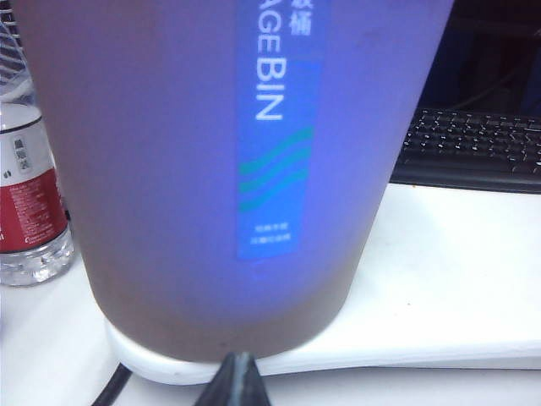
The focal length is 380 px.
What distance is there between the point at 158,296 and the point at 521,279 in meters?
0.238

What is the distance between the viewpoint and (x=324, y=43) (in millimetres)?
101

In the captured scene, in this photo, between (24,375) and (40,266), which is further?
(40,266)

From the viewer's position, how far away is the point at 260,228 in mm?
136

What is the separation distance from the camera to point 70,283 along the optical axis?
0.913 ft

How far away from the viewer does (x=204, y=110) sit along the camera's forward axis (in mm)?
106

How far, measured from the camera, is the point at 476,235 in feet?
0.984

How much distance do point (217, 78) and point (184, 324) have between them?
0.367 feet

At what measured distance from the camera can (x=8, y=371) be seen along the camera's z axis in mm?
216

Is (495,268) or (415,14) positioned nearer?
(415,14)

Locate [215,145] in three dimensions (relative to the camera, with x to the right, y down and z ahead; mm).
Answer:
(-18, -17, 113)

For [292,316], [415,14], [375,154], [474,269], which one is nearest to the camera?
[415,14]

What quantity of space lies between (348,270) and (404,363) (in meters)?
0.067

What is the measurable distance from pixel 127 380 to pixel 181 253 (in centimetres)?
12.5

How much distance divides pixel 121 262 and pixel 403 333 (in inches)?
5.93

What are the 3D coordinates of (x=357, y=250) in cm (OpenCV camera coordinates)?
(3.9, 2.3, 18.4)

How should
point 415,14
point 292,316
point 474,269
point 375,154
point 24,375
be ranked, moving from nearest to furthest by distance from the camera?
point 415,14 < point 375,154 < point 292,316 < point 24,375 < point 474,269

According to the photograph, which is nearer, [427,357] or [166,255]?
[166,255]

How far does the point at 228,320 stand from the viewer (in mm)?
167

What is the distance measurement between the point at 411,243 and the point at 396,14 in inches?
8.08

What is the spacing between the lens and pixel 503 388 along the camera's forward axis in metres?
0.238

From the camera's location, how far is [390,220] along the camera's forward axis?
0.997 ft

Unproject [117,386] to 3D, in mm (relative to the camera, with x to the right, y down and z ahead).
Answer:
(-89, 102, 216)
